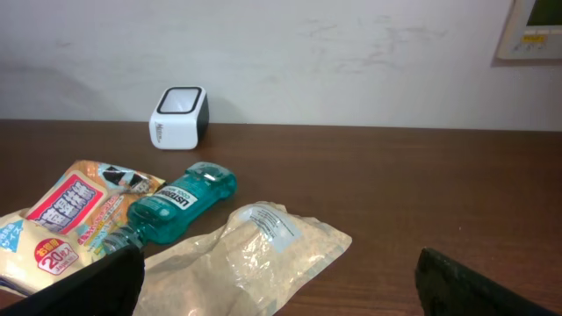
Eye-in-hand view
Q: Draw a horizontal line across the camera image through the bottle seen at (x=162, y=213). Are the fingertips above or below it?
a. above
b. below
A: b.
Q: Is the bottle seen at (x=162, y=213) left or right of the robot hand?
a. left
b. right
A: a.
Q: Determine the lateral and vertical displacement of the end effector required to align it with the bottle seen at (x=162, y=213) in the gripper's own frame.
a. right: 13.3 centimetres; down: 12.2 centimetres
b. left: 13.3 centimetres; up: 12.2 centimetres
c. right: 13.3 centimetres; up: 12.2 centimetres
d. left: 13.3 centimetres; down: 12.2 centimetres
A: d.
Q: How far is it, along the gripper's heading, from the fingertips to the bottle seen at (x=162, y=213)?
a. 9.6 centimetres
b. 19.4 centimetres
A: b.
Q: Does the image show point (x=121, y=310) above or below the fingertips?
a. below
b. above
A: a.
